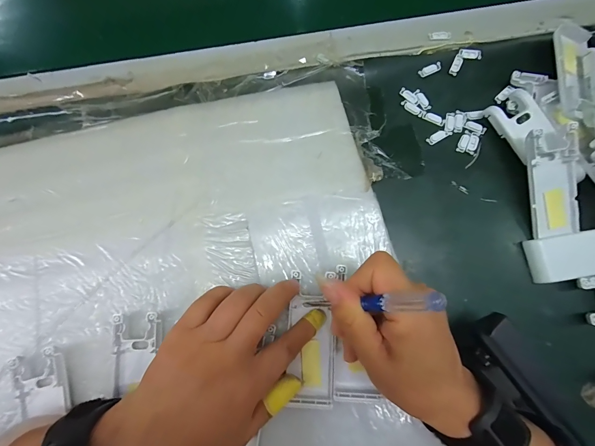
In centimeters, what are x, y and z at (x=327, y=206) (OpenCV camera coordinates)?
(2.8, -1.5, 27.1)

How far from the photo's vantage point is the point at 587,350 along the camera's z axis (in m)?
0.25

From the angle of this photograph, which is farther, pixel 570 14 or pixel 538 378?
pixel 570 14

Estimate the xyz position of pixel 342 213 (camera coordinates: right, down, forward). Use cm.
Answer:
(4.1, -0.9, 26.9)

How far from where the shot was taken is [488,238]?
0.28m

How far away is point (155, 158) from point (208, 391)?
0.20m

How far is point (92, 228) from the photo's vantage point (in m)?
0.27

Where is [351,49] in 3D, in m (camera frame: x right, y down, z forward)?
(0.057, -0.182, 0.309)

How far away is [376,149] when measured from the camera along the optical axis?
0.29 meters

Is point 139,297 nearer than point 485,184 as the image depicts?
Yes

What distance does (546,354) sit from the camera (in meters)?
0.26

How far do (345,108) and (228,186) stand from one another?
140 mm

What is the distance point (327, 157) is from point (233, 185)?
0.303 ft

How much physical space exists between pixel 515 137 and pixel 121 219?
1.220ft

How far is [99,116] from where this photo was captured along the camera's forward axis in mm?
291

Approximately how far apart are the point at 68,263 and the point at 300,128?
24.6cm

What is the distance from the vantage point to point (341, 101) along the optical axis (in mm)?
296

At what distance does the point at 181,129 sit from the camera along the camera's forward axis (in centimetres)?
28.0

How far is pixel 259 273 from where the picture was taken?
26.2 cm

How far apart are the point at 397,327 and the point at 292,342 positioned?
0.09 m
